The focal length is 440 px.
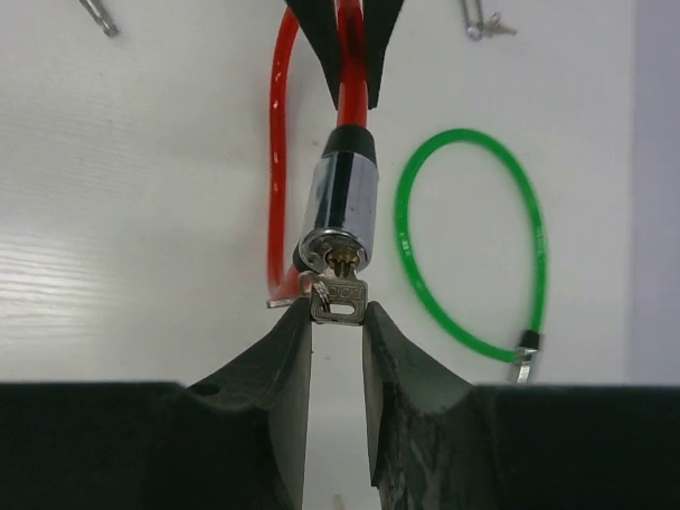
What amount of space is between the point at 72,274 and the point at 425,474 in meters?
0.280

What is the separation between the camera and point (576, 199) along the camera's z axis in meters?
0.499

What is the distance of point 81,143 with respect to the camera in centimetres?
27.9

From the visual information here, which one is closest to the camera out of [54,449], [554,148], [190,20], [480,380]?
[54,449]

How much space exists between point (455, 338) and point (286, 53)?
0.278 meters

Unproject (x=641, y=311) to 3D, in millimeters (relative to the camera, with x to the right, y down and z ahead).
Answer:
(361, 68, 519)

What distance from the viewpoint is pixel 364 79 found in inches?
7.68

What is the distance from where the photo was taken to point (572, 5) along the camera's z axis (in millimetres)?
513

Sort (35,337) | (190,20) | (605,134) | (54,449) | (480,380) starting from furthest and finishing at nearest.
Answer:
(605,134), (480,380), (190,20), (35,337), (54,449)

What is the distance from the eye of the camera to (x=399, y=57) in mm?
397

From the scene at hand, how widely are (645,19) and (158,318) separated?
0.669 metres

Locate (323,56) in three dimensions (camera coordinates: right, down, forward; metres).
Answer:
(-0.007, -0.088, 0.193)

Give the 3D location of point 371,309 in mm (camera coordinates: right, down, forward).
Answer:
(10, 17, 136)

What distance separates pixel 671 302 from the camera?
491mm

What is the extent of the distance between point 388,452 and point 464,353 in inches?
13.44

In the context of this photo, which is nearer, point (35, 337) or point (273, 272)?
point (35, 337)

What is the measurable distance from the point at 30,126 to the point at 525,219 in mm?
432

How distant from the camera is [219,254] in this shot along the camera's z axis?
1.033 ft

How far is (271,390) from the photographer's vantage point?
79 mm

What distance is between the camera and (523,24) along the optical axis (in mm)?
474

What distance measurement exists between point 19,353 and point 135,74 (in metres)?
0.193

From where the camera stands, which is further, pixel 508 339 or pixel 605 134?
pixel 605 134

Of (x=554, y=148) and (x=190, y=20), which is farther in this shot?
(x=554, y=148)
